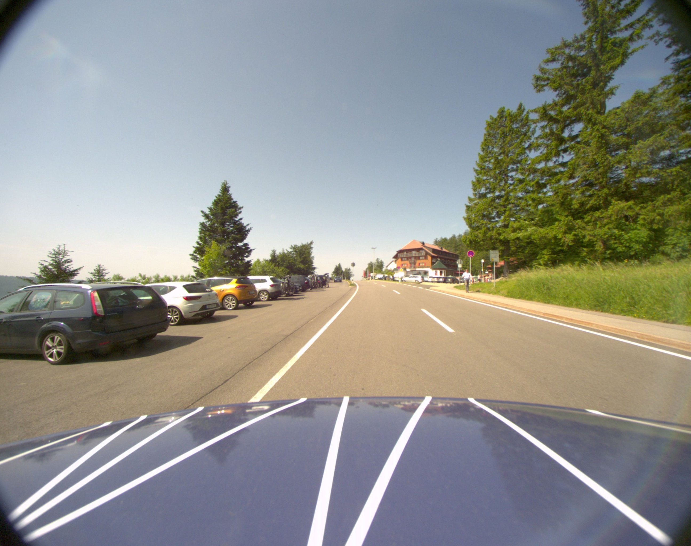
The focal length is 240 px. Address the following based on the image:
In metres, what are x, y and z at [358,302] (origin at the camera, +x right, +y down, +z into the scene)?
(0.67, 1.53, 13.88)

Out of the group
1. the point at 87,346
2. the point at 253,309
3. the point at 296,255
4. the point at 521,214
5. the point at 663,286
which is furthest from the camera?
the point at 296,255

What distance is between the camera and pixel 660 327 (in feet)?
22.6

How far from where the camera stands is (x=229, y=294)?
1122 cm

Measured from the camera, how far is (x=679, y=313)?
6752 mm

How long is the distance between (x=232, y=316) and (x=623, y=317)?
1423 centimetres

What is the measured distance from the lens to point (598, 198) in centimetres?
1638

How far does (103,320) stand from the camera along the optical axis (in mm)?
4600

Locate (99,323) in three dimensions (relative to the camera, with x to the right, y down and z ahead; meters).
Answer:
(-4.58, 0.89, 4.50)

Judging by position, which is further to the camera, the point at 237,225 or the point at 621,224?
the point at 237,225

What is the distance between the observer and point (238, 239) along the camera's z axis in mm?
23932

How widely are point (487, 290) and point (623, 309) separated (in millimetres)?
9556

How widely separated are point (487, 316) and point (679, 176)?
1623 centimetres

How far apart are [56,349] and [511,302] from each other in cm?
1596

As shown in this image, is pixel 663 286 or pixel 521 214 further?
pixel 521 214

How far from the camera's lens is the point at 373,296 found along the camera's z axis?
16923 millimetres

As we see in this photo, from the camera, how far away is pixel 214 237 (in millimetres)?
23415

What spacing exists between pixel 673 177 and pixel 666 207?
7.58 feet

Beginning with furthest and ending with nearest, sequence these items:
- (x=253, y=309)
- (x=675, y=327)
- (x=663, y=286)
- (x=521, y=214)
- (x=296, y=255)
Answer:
(x=296, y=255) > (x=521, y=214) > (x=253, y=309) > (x=663, y=286) > (x=675, y=327)

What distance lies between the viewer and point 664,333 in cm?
609

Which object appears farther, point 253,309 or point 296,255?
point 296,255

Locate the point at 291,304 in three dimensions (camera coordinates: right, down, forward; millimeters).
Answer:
(-3157, 1626, 13768)

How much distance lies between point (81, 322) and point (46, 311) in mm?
1065
